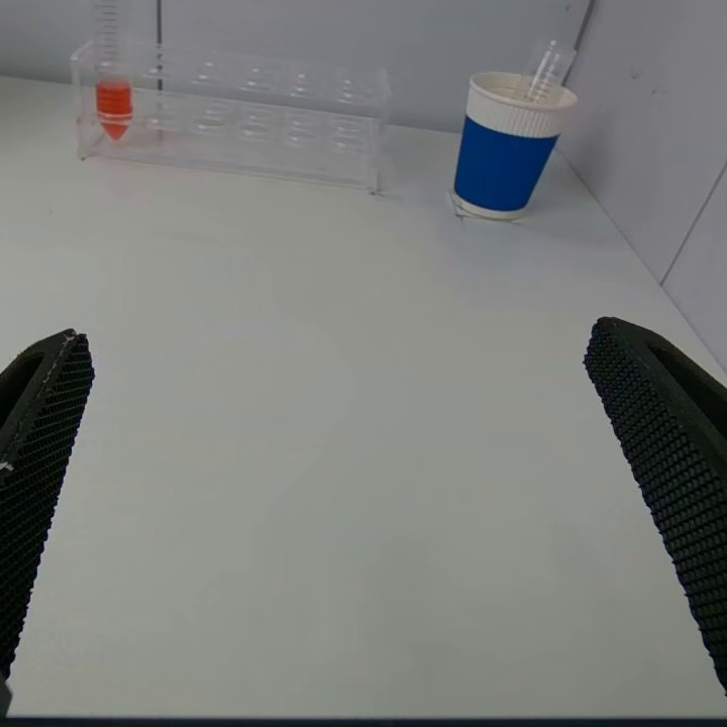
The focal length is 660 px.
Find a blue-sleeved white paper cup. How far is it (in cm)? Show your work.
Pixel: (510, 127)
Edges: (503, 218), (522, 100)
Apparent size = sqrt((522 - 503)^2 + (218 - 100)^2) = 120 px
True size: about 8.7 cm
Distance = focal length * true size / apparent size = 660 * 8.7 / 120 = 47.8 cm
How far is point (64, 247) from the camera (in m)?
0.406
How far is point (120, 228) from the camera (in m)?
0.432
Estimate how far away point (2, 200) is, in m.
0.444
